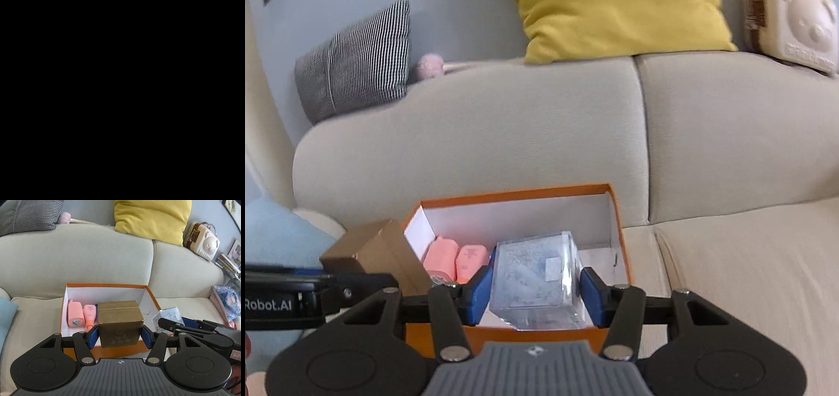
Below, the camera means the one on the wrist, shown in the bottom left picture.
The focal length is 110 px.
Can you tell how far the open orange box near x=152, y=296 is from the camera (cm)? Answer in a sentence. From the lens, the open orange box near x=152, y=296 is about 38.0 cm away.
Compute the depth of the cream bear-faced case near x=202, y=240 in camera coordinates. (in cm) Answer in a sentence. Looking through the camera, the cream bear-faced case near x=202, y=240 is about 49.8 cm away.
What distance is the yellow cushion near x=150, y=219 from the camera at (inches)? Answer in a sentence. From the viewpoint of this photo, the yellow cushion near x=150, y=219 is 15.9 in away.
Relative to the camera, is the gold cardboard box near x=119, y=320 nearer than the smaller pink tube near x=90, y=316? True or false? True
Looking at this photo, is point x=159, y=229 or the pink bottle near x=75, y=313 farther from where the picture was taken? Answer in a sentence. Checking point x=159, y=229 against the pink bottle near x=75, y=313, the farther from the camera turns out to be point x=159, y=229.
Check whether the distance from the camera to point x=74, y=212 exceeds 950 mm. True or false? False
